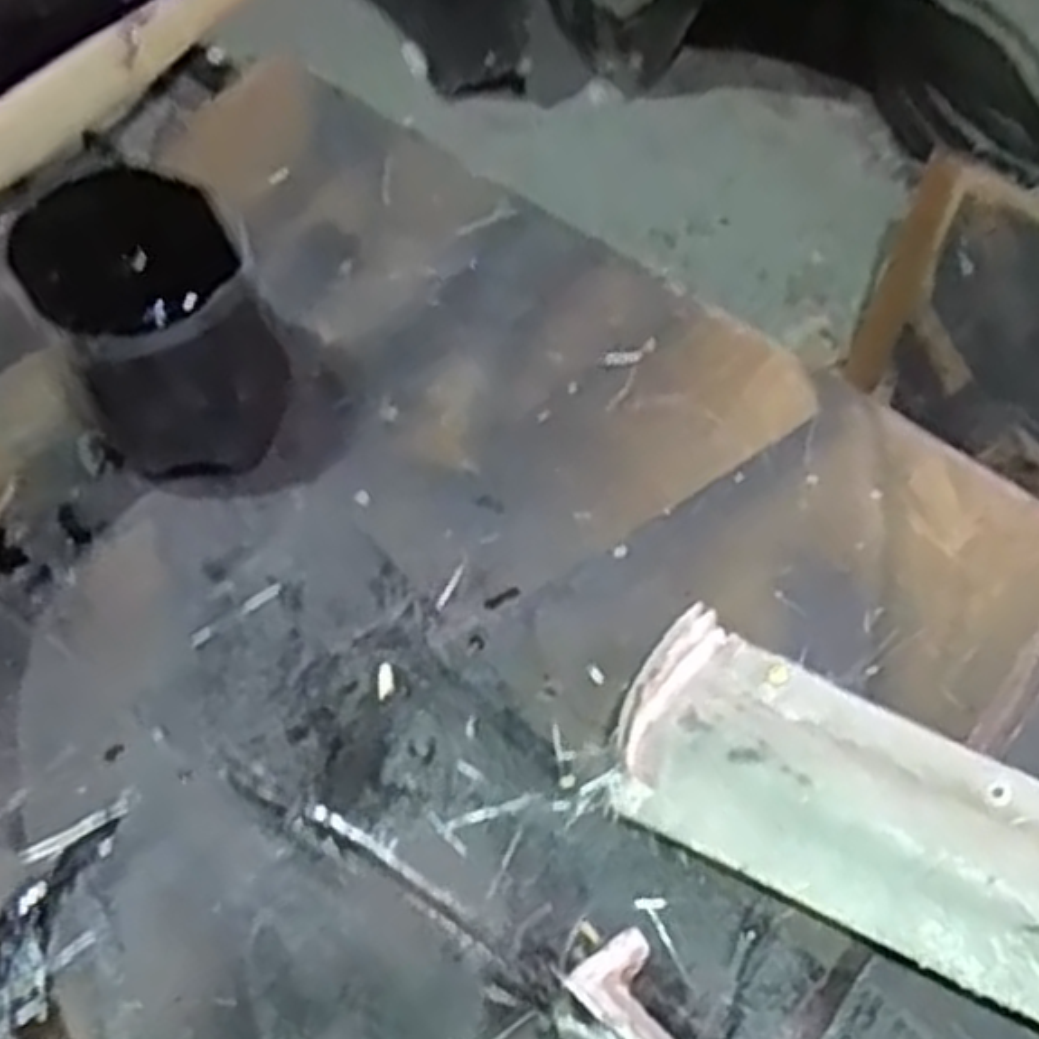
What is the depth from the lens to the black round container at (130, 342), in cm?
63.6
